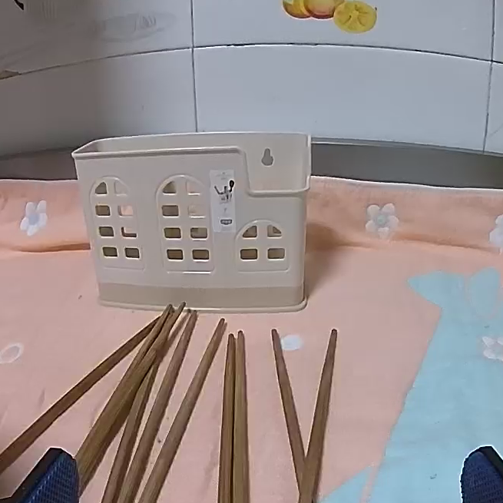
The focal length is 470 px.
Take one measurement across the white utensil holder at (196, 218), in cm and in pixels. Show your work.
Actual span ≈ 15.5 cm
Edge pixels: (191, 134), (191, 307)
Apparent span = 307 - 134 = 173 px
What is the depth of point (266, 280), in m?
0.396
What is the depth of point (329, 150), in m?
0.482
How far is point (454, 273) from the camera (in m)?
0.468
